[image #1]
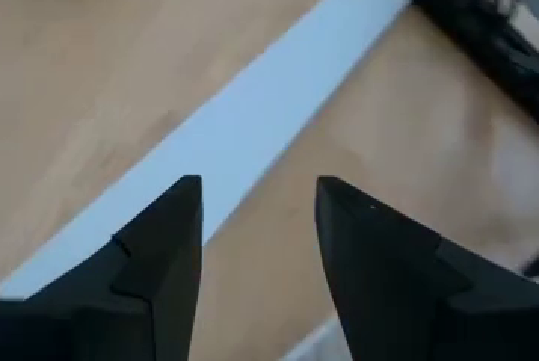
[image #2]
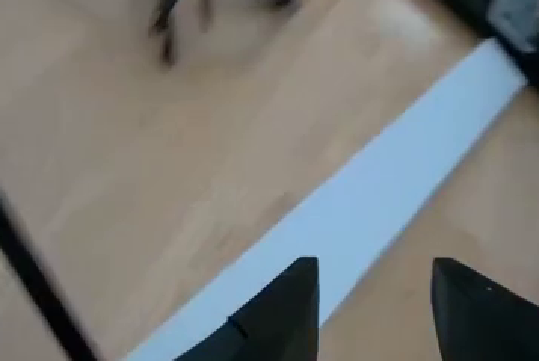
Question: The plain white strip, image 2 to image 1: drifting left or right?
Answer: Left.

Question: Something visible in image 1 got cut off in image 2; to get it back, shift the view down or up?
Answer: Down.

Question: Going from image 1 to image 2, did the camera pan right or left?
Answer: Left.

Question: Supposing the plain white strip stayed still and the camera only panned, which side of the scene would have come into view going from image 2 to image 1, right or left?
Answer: Right.

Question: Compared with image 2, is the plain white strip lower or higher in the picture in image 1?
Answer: Higher.

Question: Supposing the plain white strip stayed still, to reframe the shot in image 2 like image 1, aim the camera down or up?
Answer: Down.

